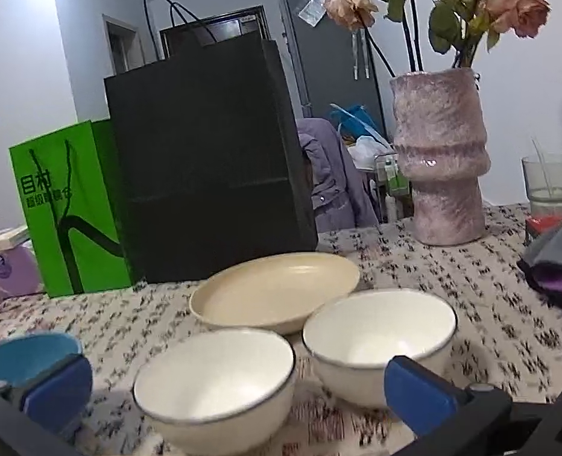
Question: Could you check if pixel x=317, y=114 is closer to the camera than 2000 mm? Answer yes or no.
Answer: no

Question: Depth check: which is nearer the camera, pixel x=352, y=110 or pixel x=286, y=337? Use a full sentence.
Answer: In this photo, of pixel x=352, y=110 and pixel x=286, y=337, the one closer to the camera is pixel x=286, y=337.

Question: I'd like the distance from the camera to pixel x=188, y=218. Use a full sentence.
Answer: The picture puts pixel x=188, y=218 at a depth of 652 mm.

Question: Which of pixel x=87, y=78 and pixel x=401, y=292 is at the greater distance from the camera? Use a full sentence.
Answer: Given pixel x=87, y=78 and pixel x=401, y=292, the farther one from the lens is pixel x=87, y=78.

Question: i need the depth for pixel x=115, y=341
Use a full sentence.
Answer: The depth of pixel x=115, y=341 is 514 mm.

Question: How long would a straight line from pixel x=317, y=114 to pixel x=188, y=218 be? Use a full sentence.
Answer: In the real scene, pixel x=317, y=114 and pixel x=188, y=218 are separated by 2722 mm, point to point.

